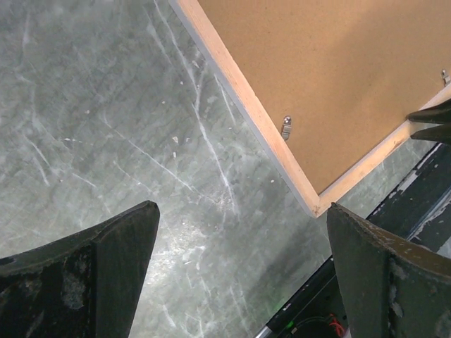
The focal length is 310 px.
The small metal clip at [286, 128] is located 0.153 meters from the end effector's fingertips.
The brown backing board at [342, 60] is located 0.216 meters from the end effector's fingertips.
